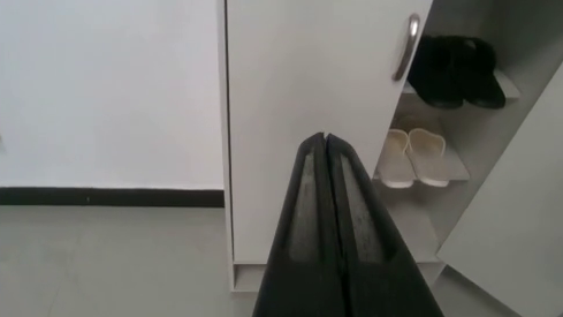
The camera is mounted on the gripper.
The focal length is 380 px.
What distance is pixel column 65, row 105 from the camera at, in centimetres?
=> about 87 cm
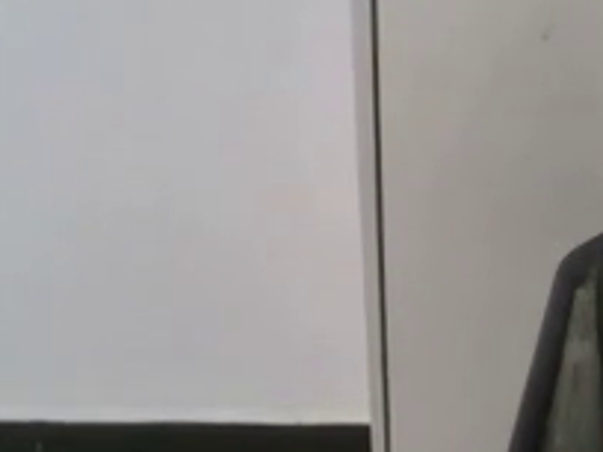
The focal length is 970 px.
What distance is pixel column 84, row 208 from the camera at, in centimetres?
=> about 98 cm
